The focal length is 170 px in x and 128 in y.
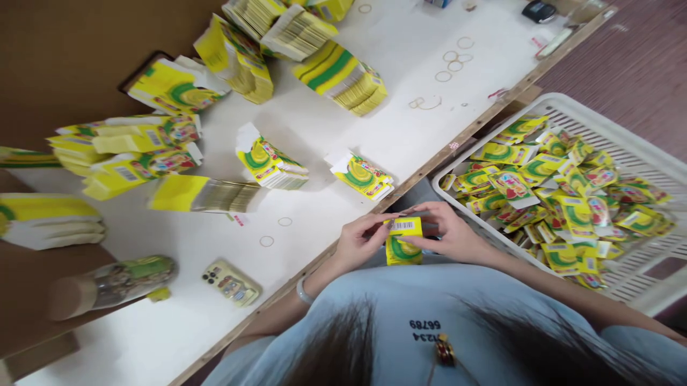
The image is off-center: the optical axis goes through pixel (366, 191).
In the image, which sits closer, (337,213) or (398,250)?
(398,250)

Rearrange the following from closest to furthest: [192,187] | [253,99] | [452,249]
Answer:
[452,249] < [192,187] < [253,99]

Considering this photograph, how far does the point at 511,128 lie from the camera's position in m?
0.442

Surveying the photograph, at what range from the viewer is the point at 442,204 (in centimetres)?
23.8

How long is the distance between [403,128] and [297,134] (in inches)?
9.99

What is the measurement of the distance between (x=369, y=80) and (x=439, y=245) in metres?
0.427

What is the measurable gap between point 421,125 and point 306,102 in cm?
27.9

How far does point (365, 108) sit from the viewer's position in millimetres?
371

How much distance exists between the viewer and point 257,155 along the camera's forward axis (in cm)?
34.5

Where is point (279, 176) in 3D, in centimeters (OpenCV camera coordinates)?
(-16.7, -3.8, 32.9)

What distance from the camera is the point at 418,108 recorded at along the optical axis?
0.383 m

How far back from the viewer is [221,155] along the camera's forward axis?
43.2 cm

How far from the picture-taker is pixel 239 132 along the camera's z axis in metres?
0.365

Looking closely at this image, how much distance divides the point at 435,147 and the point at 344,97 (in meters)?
0.235

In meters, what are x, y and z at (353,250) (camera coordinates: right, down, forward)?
(-0.019, 0.110, 0.239)

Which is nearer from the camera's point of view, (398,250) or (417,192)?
(398,250)

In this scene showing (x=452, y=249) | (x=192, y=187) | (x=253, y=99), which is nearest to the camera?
(x=452, y=249)

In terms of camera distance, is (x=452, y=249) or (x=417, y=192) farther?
(x=417, y=192)

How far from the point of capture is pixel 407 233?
0.824 ft

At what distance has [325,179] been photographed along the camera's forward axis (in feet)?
1.334

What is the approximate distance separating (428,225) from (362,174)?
188 millimetres

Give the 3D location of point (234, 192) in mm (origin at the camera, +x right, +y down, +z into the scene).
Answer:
(-295, 4, 382)

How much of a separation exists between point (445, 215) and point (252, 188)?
16.09 inches
